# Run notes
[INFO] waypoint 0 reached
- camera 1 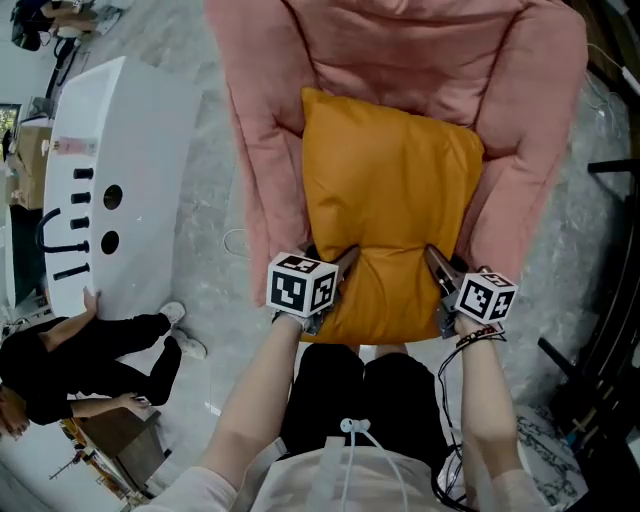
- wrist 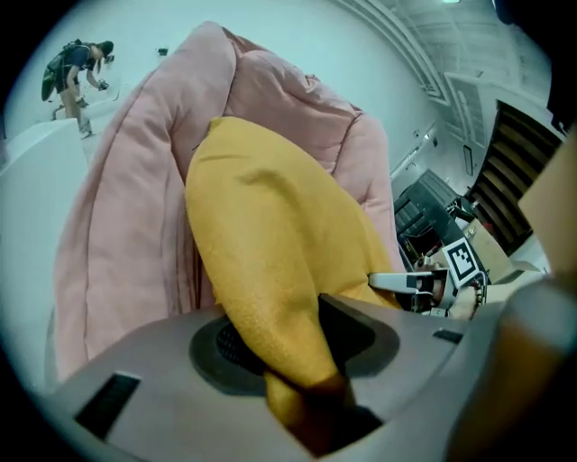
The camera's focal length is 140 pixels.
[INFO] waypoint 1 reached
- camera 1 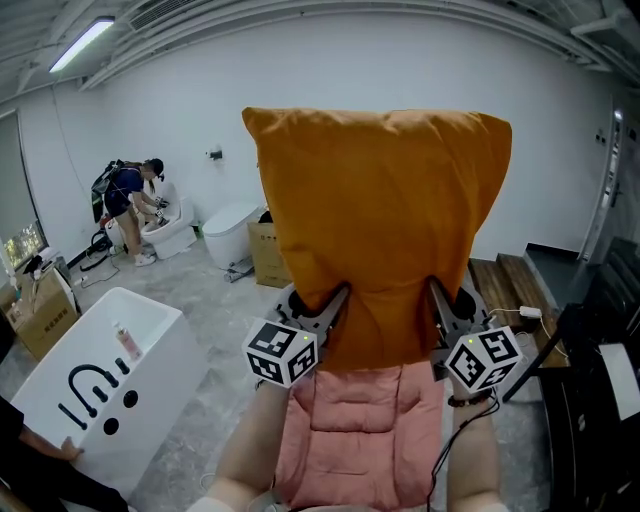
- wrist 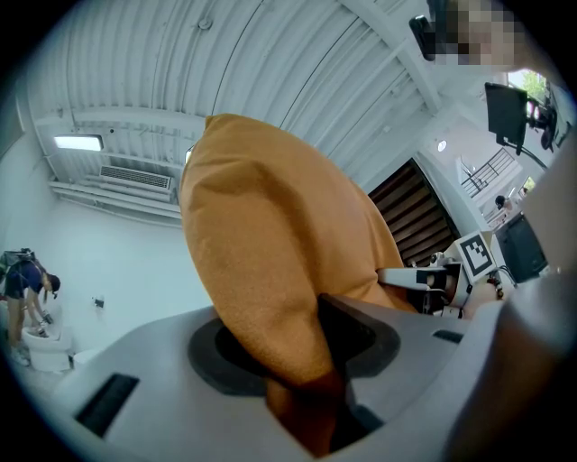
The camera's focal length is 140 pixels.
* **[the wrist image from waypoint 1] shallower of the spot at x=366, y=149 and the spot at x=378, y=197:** The spot at x=366, y=149.
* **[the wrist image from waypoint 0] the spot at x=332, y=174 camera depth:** 417 mm.
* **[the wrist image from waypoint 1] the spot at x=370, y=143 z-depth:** 1505 mm.
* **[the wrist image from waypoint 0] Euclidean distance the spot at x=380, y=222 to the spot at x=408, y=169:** 3384 mm.
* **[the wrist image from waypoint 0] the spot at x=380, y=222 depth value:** 352 mm.
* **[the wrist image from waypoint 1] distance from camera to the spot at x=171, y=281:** 1498 mm.
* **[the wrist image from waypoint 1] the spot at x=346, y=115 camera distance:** 1209 mm.
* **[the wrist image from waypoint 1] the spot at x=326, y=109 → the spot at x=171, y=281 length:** 2925 mm.
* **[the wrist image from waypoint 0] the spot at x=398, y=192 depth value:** 2576 mm.
